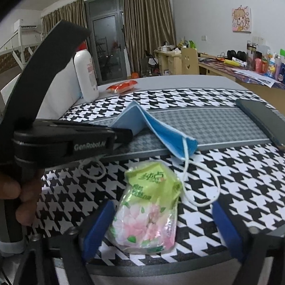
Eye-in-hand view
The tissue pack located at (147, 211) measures 1.8 in across.
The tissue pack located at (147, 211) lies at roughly 4.0 in from the camera.
